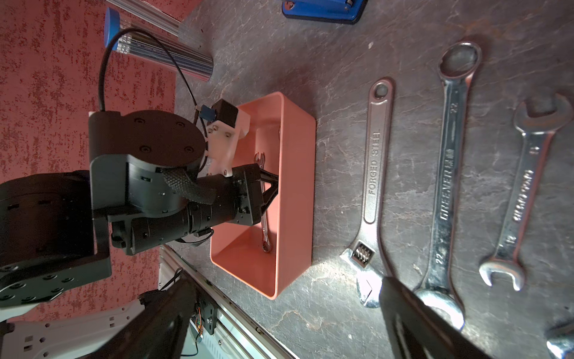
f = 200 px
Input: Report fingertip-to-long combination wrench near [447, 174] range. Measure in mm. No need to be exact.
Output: 199 mm
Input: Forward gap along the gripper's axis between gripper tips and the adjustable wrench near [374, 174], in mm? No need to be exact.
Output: 156 mm
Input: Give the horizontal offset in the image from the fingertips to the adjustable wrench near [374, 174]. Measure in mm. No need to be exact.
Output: right: 108 mm
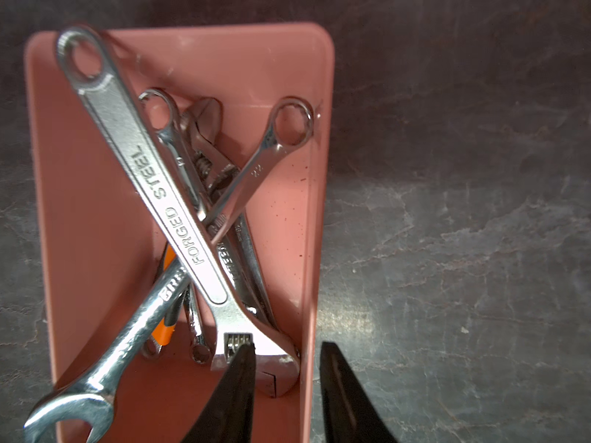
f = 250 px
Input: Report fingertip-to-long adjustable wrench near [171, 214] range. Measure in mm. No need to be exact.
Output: 100 mm
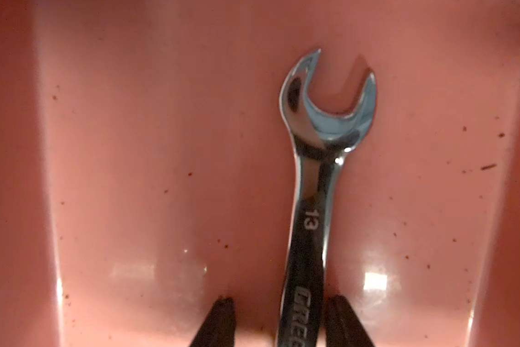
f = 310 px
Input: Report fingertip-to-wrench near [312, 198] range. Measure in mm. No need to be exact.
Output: 36 mm
